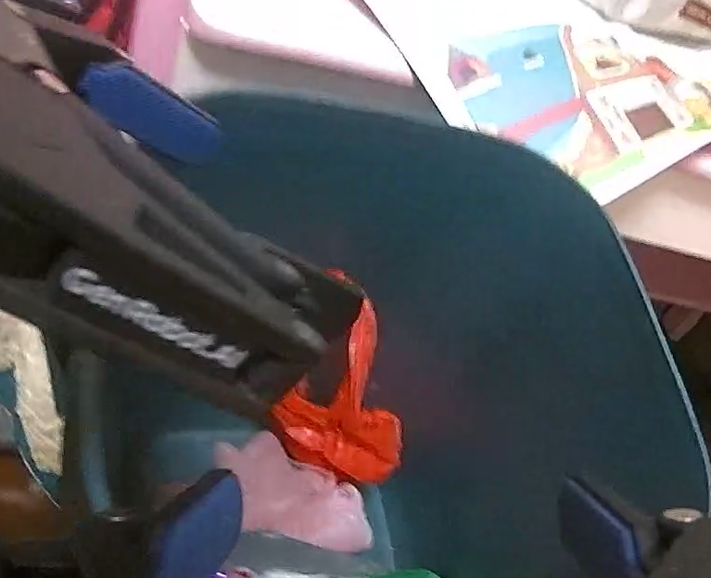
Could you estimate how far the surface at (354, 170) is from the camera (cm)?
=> 30.9 cm
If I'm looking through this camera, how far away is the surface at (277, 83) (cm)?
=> 34.9 cm
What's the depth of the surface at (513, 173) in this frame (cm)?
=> 31.4 cm
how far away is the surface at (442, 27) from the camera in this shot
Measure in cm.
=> 34.5 cm
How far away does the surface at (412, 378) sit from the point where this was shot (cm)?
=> 39.5 cm
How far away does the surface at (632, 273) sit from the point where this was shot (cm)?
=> 28.0 cm
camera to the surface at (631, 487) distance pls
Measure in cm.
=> 26.0 cm
